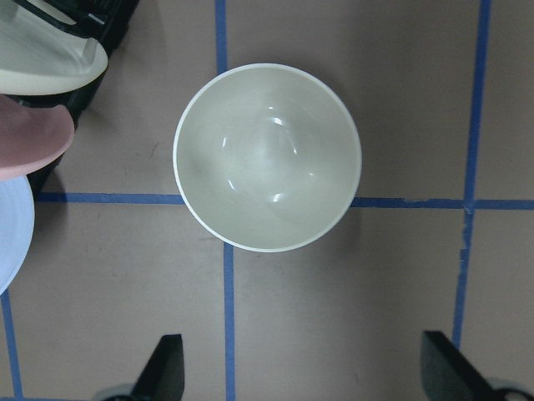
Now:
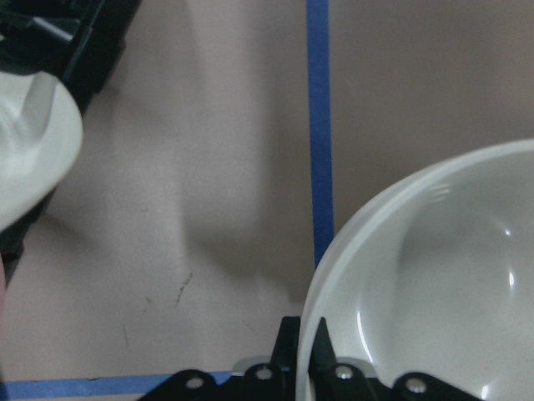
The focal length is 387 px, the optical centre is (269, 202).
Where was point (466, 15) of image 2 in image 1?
[347, 36]
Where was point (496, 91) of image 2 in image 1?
[363, 82]
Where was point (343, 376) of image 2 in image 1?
on the gripper
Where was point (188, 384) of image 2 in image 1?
on the gripper
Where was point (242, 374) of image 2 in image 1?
on the gripper
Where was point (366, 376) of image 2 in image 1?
on the gripper
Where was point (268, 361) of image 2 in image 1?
on the gripper
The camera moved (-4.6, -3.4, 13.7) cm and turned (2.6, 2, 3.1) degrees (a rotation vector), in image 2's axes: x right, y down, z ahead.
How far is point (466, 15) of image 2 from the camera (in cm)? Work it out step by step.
In image 1: (347, 36)
Lens distortion: small
Without the rotation = (347, 36) rotated by (-2.6, -2, -3.1) degrees = (323, 54)
Parallax in x = 323 - 466 = -143 px
Pixels from centre = 323 - 269 = 54 px
Depth = (focal length * move right - pixels from centre * move ahead) / parallax = (387 * (-4.6) - 54 * 13.7) / (-143) = (-1780.2 - 739.8) / (-143) = -2520 / (-143) = 17.6 cm
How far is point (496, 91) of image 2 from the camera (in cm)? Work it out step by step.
In image 1: (363, 82)
Lens distortion: small
Without the rotation = (363, 82) rotated by (-2.6, -2, -3.1) degrees = (342, 97)
Parallax in x = 342 - 496 = -154 px
Pixels from centre = 342 - 269 = 73 px
Depth = (focal length * move right - pixels from centre * move ahead) / parallax = (387 * (-4.6) - 73 * 13.7) / (-154) = (-1780.2 - 1000.1) / (-154) = -2780.3 / (-154) = 18.1 cm
